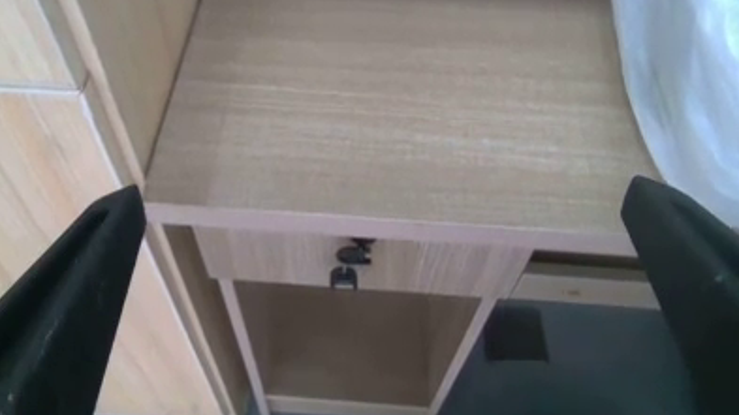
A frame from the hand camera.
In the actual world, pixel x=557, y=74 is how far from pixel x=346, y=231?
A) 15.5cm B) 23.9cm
B

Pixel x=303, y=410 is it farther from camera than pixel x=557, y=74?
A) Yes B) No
A

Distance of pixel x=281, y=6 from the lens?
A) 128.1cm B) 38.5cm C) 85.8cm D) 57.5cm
D

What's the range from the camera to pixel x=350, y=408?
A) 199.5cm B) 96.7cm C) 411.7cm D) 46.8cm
B

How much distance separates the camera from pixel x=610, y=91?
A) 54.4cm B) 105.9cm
A

